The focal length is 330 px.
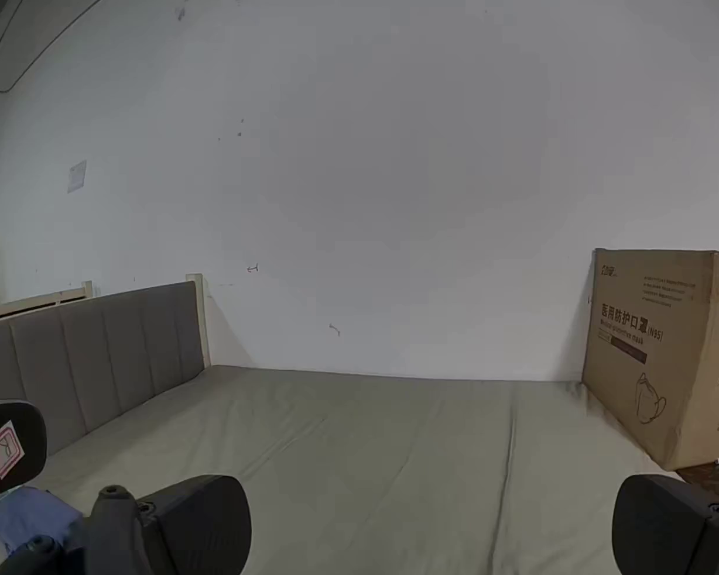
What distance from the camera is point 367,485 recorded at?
558 millimetres

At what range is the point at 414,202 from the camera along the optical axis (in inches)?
43.60

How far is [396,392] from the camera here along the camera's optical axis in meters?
1.00

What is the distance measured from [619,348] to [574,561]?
26.99 inches

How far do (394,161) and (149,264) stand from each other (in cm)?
119.6

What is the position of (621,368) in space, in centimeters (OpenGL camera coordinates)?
(74.0, -21.9, -72.3)

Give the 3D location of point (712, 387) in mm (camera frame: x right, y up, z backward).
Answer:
(717, -189, -387)

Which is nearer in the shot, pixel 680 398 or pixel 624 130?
pixel 680 398

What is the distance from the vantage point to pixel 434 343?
3.721ft

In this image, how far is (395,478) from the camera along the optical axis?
1.884 ft

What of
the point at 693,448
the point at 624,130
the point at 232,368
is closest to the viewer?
the point at 693,448

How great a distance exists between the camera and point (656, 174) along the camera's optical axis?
861 millimetres

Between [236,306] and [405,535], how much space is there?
1095 mm

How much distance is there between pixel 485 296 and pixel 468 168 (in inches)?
17.65

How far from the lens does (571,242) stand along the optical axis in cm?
98.6

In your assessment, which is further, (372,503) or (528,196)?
(528,196)

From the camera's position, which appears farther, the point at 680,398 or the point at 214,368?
the point at 214,368

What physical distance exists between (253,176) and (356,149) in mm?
414

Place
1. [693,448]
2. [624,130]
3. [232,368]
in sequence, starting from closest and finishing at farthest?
[693,448] → [624,130] → [232,368]

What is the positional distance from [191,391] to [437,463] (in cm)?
86.6

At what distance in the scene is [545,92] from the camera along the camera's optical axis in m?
0.95

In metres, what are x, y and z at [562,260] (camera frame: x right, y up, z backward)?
(0.693, 0.109, -1.000)

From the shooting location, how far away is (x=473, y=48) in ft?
3.27
